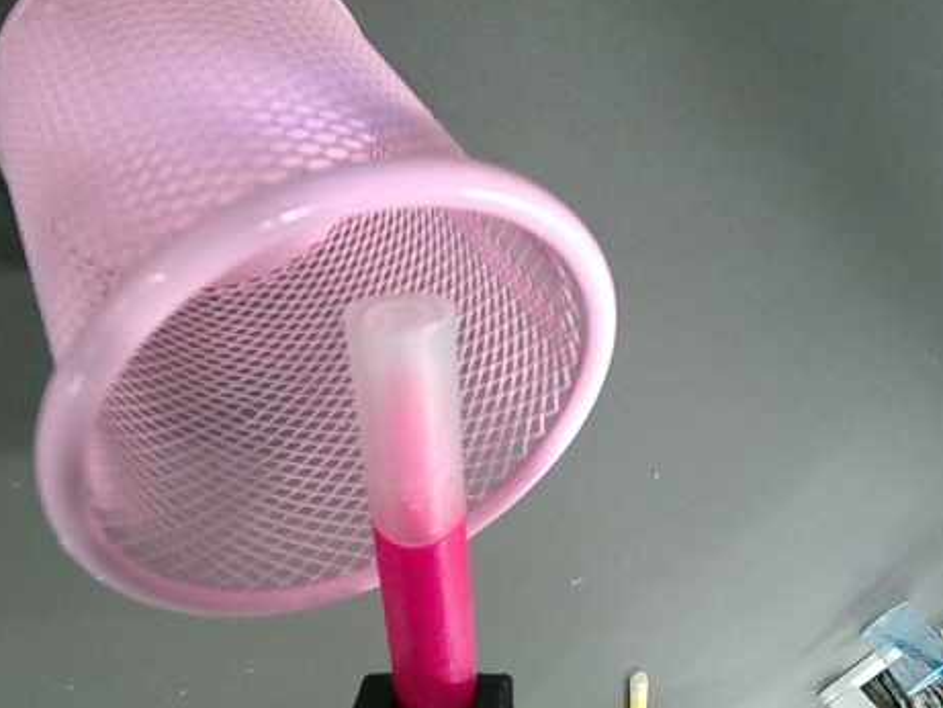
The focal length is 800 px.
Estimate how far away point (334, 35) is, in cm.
13.5
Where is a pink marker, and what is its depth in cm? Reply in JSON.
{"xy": [397, 334], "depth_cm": 10.3}
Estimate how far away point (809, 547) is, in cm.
65.8
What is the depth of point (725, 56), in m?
0.230
